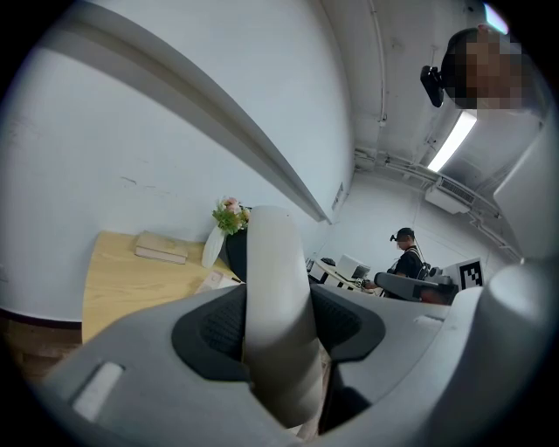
Is the handset at pixel 275,315 more in the foreground than the point at 329,136? Write 1 for yes and 0 for no. -> 1
How far from the camera would you say the point at 301,188 is? Tell me briefly. -> The point at 301,188 is at a depth of 4.8 ft.
I'd like the distance from the camera to the point at 300,261. Tell me briefly. -> In camera coordinates, the point at 300,261 has a depth of 0.3 ft.
What's the z-distance of the point at 396,167 from the camera? Tell me briefly. -> The depth of the point at 396,167 is 8.1 ft.
how far away is the point at 329,216 from the camera in this shot
Tell me briefly. -> The point at 329,216 lies at roughly 9.3 ft from the camera.
